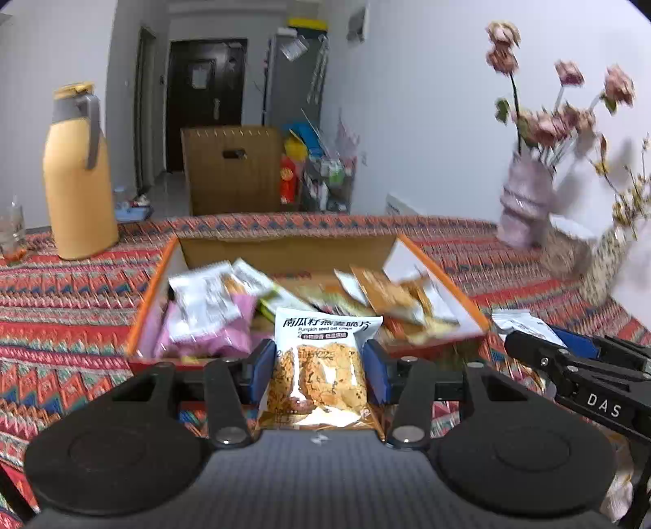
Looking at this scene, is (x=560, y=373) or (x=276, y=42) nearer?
(x=560, y=373)

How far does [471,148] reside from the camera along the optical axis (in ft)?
3.188

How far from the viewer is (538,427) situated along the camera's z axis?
1.97 inches

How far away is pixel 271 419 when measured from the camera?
11.9cm

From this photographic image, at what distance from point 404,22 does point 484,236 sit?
1.349m

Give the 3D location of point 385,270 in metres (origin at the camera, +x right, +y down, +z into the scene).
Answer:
(0.101, -0.002, 0.469)

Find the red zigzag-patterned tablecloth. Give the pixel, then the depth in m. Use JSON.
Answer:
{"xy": [73, 309], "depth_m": 0.310}

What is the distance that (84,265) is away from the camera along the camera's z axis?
40.5 cm

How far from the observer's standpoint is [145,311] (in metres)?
0.233

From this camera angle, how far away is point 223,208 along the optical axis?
1098mm

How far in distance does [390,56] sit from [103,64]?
2.241 meters

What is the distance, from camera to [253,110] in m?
4.078

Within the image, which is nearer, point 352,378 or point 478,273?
point 352,378

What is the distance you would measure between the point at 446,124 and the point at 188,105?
4.097 metres

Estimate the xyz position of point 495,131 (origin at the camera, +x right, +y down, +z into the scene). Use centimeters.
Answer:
(60.1, -48.4, 84.1)

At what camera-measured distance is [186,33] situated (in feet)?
10.093

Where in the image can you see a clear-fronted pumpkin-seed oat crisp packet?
[321, 370]

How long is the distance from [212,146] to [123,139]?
2.198 metres

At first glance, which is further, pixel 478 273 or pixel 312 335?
pixel 478 273
